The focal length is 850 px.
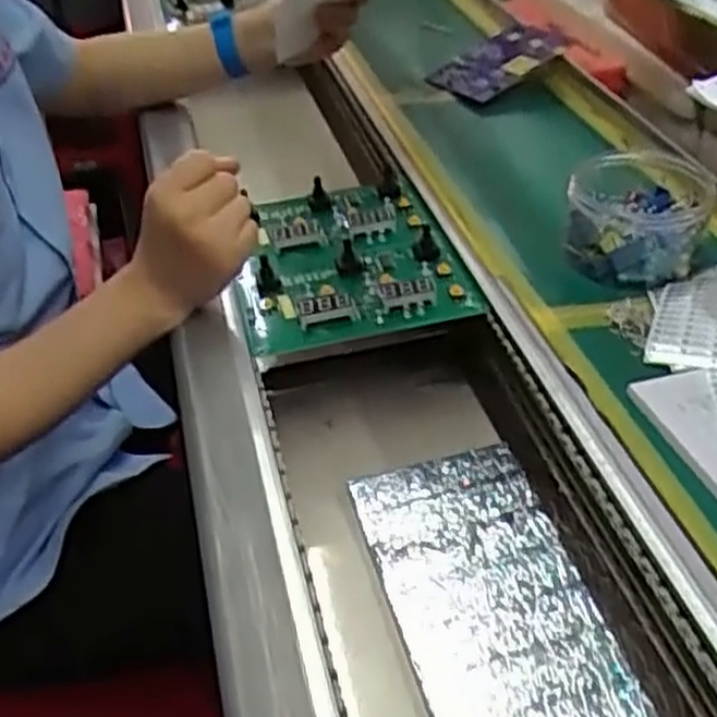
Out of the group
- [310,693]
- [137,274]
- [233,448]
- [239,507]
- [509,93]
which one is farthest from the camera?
[509,93]

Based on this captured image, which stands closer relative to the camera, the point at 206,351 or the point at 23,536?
the point at 206,351

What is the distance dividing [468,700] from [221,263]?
1.005 feet

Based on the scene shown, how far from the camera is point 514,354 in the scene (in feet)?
1.837

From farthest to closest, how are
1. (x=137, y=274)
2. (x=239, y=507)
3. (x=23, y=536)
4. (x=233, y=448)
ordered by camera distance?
(x=23, y=536)
(x=137, y=274)
(x=233, y=448)
(x=239, y=507)

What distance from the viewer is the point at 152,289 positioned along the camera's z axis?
1.842ft

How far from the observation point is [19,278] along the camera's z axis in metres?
0.664

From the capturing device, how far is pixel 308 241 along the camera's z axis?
685 millimetres

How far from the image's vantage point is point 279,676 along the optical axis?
0.379 m

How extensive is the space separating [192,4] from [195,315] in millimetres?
988

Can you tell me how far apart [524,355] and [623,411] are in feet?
0.282

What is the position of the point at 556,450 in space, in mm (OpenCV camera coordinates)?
(119, 55, 510)

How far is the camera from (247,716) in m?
0.381

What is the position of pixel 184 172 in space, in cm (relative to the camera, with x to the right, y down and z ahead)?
(-11.0, -11.8, 54.8)

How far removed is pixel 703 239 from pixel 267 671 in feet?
1.356

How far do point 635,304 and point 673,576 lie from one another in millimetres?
209

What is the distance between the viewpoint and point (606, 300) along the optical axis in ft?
1.910

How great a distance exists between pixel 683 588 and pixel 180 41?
0.808 meters

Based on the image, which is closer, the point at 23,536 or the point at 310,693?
the point at 310,693

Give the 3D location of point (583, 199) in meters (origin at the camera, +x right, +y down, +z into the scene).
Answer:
(0.159, -0.112, 0.603)

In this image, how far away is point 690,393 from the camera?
1.619 feet

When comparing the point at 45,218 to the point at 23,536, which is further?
the point at 45,218

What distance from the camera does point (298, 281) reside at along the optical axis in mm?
636
